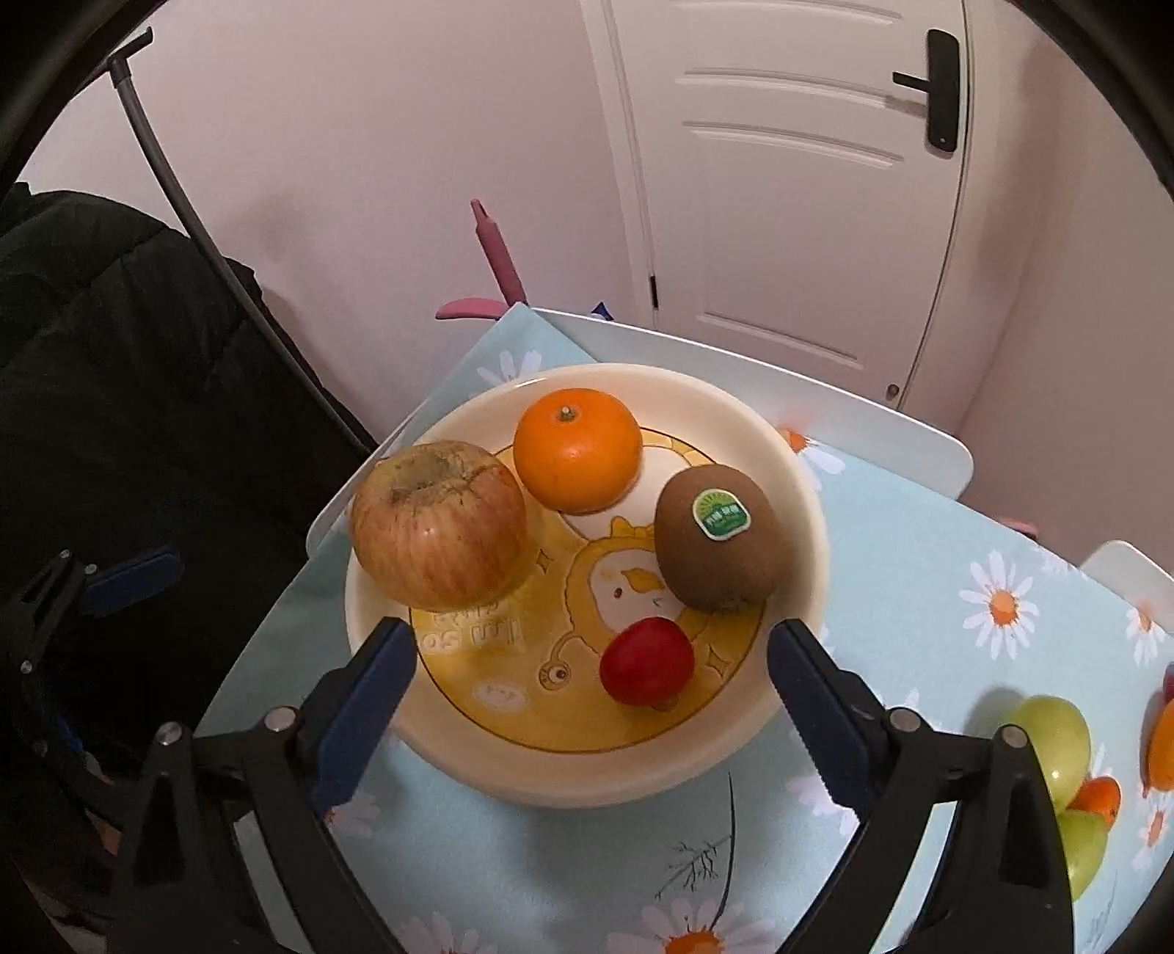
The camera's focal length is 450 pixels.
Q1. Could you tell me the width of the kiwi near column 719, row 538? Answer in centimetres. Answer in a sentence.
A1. Width-wise, the kiwi near column 719, row 538 comes in at 4.7 centimetres.

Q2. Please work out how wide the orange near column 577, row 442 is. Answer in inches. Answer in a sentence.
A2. Measured across, the orange near column 577, row 442 comes to 2.2 inches.

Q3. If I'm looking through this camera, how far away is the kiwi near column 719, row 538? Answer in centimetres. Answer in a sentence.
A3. The kiwi near column 719, row 538 is at a depth of 15.0 centimetres.

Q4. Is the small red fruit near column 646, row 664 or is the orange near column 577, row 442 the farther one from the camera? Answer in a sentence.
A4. From the camera's viewpoint, the farther of the small red fruit near column 646, row 664 and the orange near column 577, row 442 is the orange.

